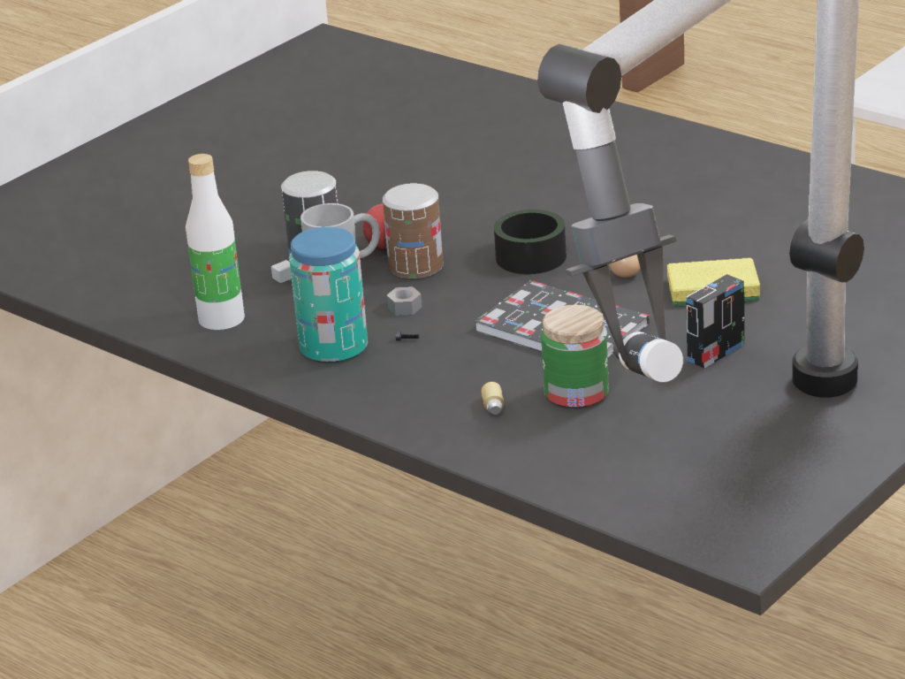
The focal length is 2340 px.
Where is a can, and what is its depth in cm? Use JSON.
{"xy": [413, 231], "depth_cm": 308.4}
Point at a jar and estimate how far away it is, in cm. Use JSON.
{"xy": [574, 356], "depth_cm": 277.5}
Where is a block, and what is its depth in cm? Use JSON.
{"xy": [281, 271], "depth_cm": 313.2}
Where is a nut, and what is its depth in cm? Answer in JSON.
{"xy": [404, 301], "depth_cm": 303.4}
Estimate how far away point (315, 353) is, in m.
2.942
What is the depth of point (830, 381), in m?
2.786
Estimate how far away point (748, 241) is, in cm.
315.4
